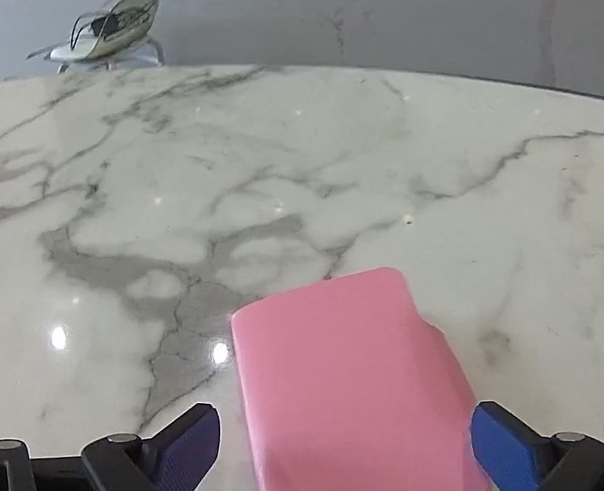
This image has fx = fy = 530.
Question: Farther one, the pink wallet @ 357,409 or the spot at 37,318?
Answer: the spot at 37,318

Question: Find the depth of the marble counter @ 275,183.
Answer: about 30.3 cm

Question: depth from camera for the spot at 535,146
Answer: about 33.1 cm

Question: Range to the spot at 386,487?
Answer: about 13.2 cm

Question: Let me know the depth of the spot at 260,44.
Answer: about 141.1 cm

